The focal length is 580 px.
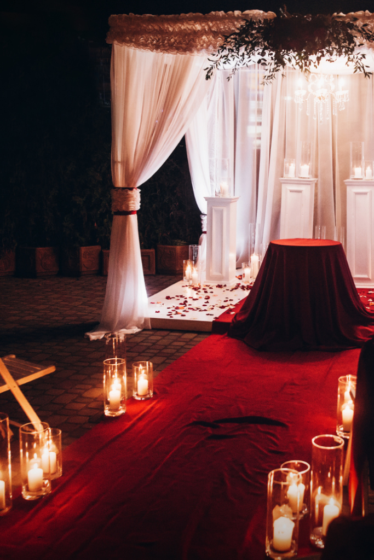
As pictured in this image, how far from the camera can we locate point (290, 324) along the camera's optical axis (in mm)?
4848

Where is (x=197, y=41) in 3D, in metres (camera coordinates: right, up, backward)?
(0.10, 2.16, -5.25)

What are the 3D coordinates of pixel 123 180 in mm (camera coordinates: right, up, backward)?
(-577, 903, -5266)

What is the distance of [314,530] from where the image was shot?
2250 mm

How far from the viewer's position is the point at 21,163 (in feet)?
26.9

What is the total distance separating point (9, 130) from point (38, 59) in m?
1.11

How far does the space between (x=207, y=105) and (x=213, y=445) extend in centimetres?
531

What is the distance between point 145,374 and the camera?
3.72m

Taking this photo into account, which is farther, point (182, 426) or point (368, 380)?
point (182, 426)

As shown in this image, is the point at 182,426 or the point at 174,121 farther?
the point at 174,121

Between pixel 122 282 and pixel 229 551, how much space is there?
3.29 metres

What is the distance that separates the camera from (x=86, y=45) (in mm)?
8867

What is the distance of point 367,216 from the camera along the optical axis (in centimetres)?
690

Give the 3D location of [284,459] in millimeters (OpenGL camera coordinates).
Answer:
(496, -915, -2947)

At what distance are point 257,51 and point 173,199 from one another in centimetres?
290

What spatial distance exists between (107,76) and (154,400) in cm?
650

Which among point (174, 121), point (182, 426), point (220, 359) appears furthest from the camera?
point (174, 121)

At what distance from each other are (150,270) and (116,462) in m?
5.44

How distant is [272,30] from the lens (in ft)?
16.5

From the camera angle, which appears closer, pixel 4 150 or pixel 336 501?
pixel 336 501

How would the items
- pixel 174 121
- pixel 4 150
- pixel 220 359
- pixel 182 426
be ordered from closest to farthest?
pixel 182 426
pixel 220 359
pixel 174 121
pixel 4 150

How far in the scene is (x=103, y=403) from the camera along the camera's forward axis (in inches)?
146

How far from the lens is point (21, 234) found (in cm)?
830
